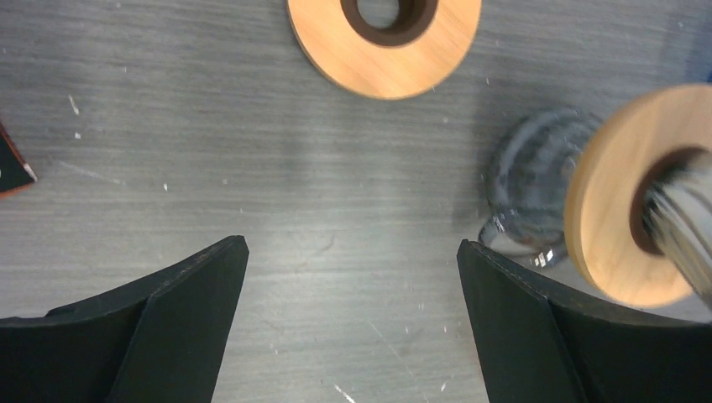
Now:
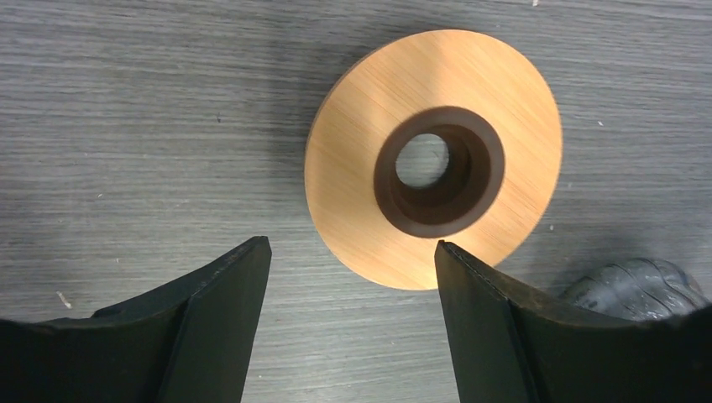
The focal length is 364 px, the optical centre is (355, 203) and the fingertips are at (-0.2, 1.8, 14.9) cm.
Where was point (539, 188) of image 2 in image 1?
[466, 14]
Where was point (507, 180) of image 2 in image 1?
[441, 4]
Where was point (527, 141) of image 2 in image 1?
out of view
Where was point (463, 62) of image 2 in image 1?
out of view
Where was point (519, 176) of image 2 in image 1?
[450, 1]
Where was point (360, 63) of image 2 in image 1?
out of view
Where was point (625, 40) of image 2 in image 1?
out of view
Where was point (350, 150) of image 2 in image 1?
out of view
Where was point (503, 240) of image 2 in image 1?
[443, 58]
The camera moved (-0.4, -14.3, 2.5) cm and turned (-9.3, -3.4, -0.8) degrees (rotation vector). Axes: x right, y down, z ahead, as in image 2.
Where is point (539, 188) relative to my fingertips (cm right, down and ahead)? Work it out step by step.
Same point in image 1: (466, 14)
Lens distortion: small
With the camera's turn undone = (466, 14) rotated by (9.3, 3.4, 0.8) degrees = (507, -72)
Disparity in y = -72 - 188 = -260 px
Pixels from centre = -72 - 203 = -275 px
Depth = (focal length * move down - pixels from centre * move ahead) / disparity = (364 * (-14.3) - (-275) * 2.5) / (-260) = (-5205.2 - (-687.5)) / (-260) = -4517.7 / (-260) = 17.4 cm
Right of the camera = (x - centre x) * depth / focal length = (539 - 355) * 17.4 / 364 = 8.8 cm
Down from the camera = (y - centre y) * depth / focal length = (188 - 203) * 17.4 / 364 = -0.7 cm
From the fingertips = (right, down, depth) - fingertips = (8.8, -0.7, 17.4) - (-0.2, 1.8, 14.9) = (9.0, -2.5, 2.5) cm
Would the fingertips close on that exact spot? no
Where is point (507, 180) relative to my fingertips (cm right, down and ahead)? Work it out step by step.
Same point in image 1: (441, 4)
Lens distortion: small
With the camera's turn undone = (441, 4) rotated by (9.3, 3.4, 0.8) degrees = (479, -84)
Disparity in y = -84 - 180 = -264 px
Pixels from centre = -84 - 203 = -287 px
Depth = (focal length * move down - pixels from centre * move ahead) / disparity = (364 * (-14.3) - (-287) * 2.5) / (-264) = (-5205.2 - (-717.5)) / (-264) = -4487.7 / (-264) = 17.0 cm
Right of the camera = (x - centre x) * depth / focal length = (507 - 355) * 17.0 / 364 = 7.1 cm
Down from the camera = (y - centre y) * depth / focal length = (180 - 203) * 17.0 / 364 = -1.1 cm
From the fingertips = (right, down, depth) - fingertips = (7.1, -1.1, 17.0) - (-0.2, 1.8, 14.9) = (7.3, -2.9, 2.1) cm
Would the fingertips close on that exact spot? no
